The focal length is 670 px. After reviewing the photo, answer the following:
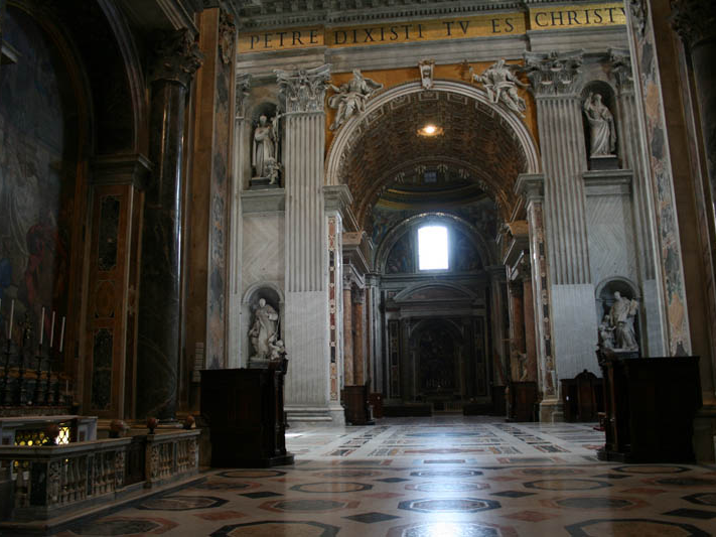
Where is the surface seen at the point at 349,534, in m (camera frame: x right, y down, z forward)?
(-0.05, 1.57, 3.98)

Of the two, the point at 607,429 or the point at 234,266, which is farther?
the point at 234,266

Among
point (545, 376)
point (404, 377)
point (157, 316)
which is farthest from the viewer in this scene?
point (404, 377)

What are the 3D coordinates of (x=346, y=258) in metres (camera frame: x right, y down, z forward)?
(-0.37, -0.33, 22.25)

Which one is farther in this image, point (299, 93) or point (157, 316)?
point (299, 93)

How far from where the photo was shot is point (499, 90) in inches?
701

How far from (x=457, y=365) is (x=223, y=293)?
75.6 feet

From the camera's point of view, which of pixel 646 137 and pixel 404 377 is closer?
pixel 646 137

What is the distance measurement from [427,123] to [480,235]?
37.0 ft

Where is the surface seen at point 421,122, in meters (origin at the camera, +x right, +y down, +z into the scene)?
(1.90, -4.38, 20.16)

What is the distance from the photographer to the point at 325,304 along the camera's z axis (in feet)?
55.6

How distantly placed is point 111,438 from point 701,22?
769 cm

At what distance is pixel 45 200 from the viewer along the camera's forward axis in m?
7.44

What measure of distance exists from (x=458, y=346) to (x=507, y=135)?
1420 cm

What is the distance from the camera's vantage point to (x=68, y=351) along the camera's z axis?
7.48 metres

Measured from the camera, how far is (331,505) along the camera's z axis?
504 centimetres

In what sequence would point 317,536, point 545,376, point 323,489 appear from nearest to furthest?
1. point 317,536
2. point 323,489
3. point 545,376

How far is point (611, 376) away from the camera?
7.99 metres

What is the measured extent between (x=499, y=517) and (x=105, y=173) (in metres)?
5.91

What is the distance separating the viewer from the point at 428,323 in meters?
31.1

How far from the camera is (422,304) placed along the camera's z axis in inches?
1216

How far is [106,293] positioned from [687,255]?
22.4ft

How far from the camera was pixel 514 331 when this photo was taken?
23075 mm
